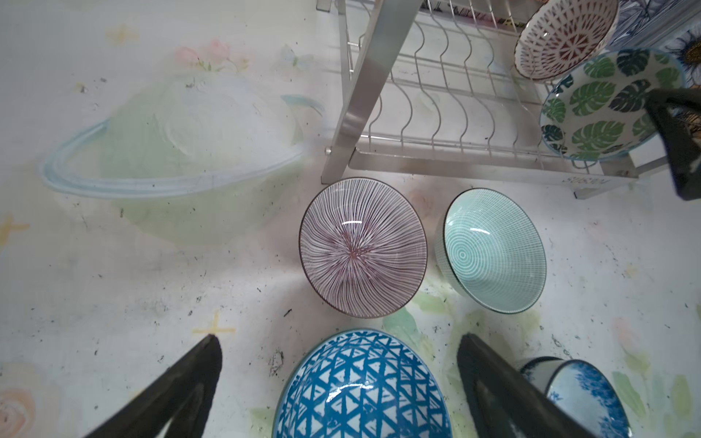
So in this frame, is the gripper off to the right or the left of the purple bowl at (362, 246)? Answer: Left
The geometric bowl at (360, 391) needs to end up where the purple bowl at (362, 246) is; how far left/right, up/down and forward/back should it go by the camera's axes? Answer: Right 5 millimetres, up 108 millimetres, forward 47 millimetres
